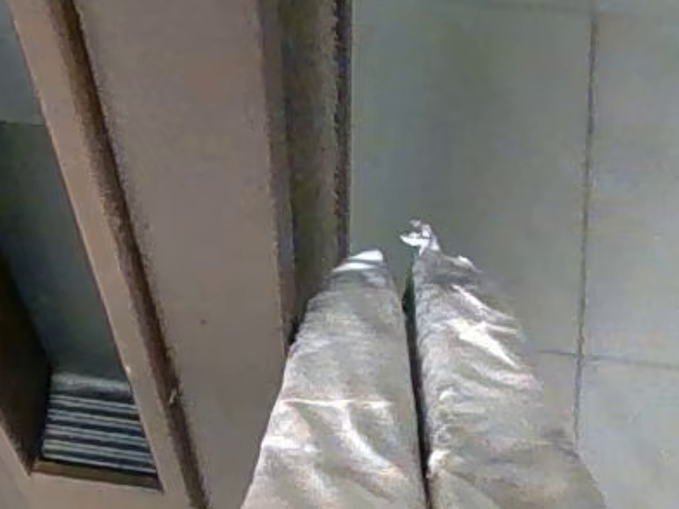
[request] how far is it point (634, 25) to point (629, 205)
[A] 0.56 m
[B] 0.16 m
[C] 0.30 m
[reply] C
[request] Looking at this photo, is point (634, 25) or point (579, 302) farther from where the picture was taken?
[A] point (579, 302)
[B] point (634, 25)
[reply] B
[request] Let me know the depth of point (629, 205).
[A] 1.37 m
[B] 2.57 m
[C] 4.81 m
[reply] A
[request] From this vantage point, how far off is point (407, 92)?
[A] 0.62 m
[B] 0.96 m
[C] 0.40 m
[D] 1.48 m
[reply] D
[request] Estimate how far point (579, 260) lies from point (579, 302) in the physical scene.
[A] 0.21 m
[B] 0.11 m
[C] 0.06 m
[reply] C
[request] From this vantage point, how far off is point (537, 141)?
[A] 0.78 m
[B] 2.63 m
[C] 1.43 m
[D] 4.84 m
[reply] C
